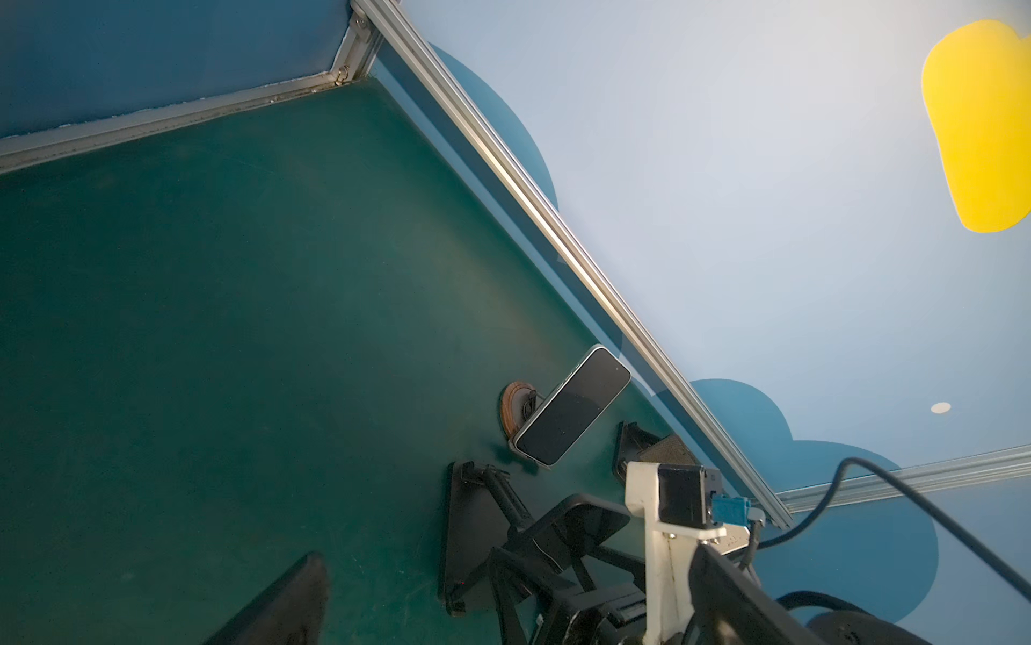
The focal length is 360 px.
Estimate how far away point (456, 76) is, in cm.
50.1
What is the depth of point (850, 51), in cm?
39.2
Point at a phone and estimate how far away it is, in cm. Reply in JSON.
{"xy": [578, 401], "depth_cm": 39.7}
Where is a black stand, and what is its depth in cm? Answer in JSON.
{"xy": [506, 549], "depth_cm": 25.6}
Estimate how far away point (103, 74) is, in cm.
26.5
